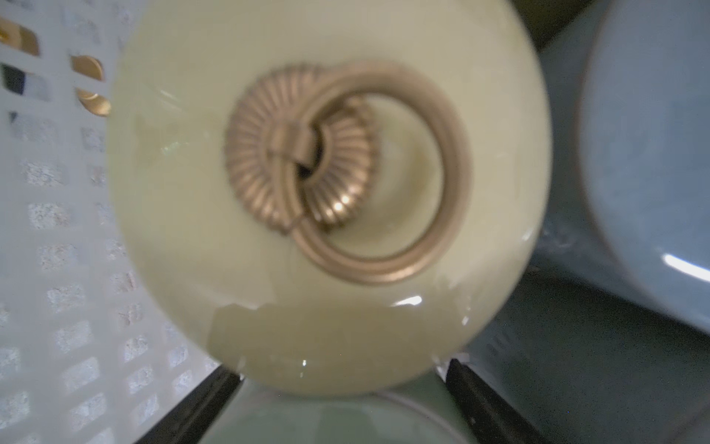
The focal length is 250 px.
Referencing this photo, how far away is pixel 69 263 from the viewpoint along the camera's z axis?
0.142 metres

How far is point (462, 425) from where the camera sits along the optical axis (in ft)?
0.214

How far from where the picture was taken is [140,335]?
14.4cm

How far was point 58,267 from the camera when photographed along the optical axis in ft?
0.469

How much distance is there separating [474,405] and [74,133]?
0.218m

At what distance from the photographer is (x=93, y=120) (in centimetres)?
13.2

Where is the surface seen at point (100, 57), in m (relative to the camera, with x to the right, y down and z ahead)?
(-0.126, -0.084, 0.128)

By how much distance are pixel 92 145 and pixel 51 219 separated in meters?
0.048

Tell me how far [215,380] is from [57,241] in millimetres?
140

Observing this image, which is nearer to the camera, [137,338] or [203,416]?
[203,416]

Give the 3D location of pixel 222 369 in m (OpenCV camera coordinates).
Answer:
(-0.043, 0.045, 0.086)

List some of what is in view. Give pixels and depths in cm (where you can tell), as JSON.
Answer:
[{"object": "yellow canister", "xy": [193, 193]}, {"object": "perforated basket wall", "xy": [76, 269], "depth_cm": 14.2}]

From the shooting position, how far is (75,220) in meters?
0.139

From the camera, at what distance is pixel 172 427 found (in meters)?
0.064

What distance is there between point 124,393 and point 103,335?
3.5 centimetres

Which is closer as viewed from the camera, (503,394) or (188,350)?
(503,394)

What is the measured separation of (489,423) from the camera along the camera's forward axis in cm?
6.8
